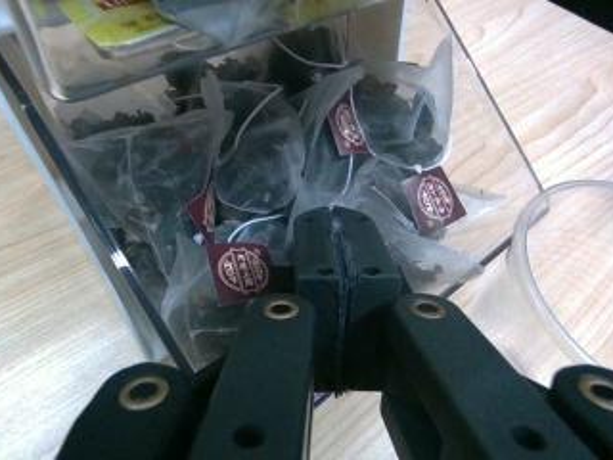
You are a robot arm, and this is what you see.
Question: Between the surface at 150,370 and the surface at 104,207, what's the distance?
a) 1.9 in
b) 2.9 in
c) 6.7 in
d) 4.4 in
Answer: b

Question: How far does the camera sit from the surface at 94,148?
a) 12.9 in
b) 4.6 in
c) 7.7 in
Answer: b

Question: Estimate the distance that separates the surface at 594,345 and the surface at 66,391.
a) 6.4 in
b) 9.3 in
Answer: b

Question: How far off is the surface at 150,370 from whoever took this picture?
a) 2.4 in
b) 1.3 in
Answer: a

Question: please estimate depth for the surface at 104,207
a) 4.7 in
b) 3.3 in
Answer: a

Question: Distance of the surface at 41,71 from camera < 6 in?
a) Yes
b) No
Answer: a

Question: The surface at 577,269 is less than 22 in from camera, true?
a) Yes
b) No
Answer: a

